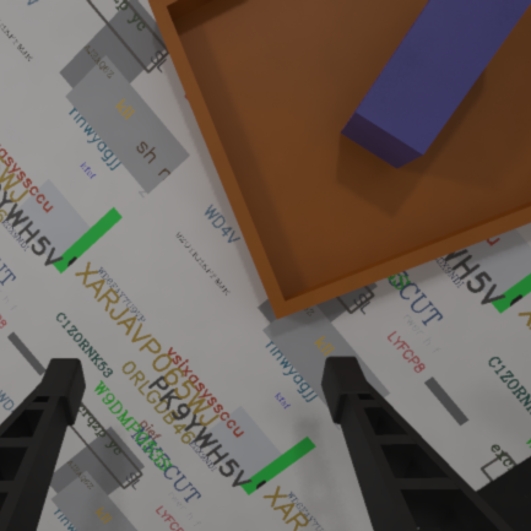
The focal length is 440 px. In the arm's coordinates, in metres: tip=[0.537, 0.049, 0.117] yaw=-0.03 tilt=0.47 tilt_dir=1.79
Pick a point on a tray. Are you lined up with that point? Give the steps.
Tray: at (342, 190)
Spot straight below the gripper: (219, 333)
Gap right in the picture ≈ 0.058 m
Gap up in the picture ≈ 0.069 m
Picture right, in the arm's axes = (cos(yaw), sin(yaw)) = (cos(-0.03), sin(-0.03)) = (1.000, -0.030)
Picture up, in the arm's axes = (-sin(yaw), cos(yaw)) = (0.030, 1.000)
Move = gap right × picture right + gap up × picture up = 0.058 × (1.000, -0.030) + 0.069 × (0.030, 1.000) = (0.060, 0.067) m
New position = tip + move = (0.537, 0.049) + (0.060, 0.067) = (0.597, 0.116) m
Length of the move = √(0.060² + 0.067²) = 0.090 m
Lined up (within 0.02 m)? 0.090 ≥ 0.02, so no
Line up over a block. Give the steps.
Block: at (431, 75)
Spot straight below the gripper: (219, 333)
Gap right in the picture ≈ 0.083 m
Gap up in the picture ≈ 0.107 m
Picture right, in the arm's axes = (cos(yaw), sin(yaw)) = (cos(-0.03), sin(-0.03)) = (1.000, -0.030)
Picture up, in the arm's axes = (-sin(yaw), cos(yaw)) = (0.030, 1.000)
Move = gap right × picture right + gap up × picture up = 0.083 × (1.000, -0.030) + 0.107 × (0.030, 1.000) = (0.086, 0.105) m
New position = tip + move = (0.537, 0.049) + (0.086, 0.105) = (0.623, 0.154) m
Length of the move = √(0.086² + 0.105²) = 0.136 m
Lined up to begin with (within 0.02 m)? 0.136 ≥ 0.02, so no
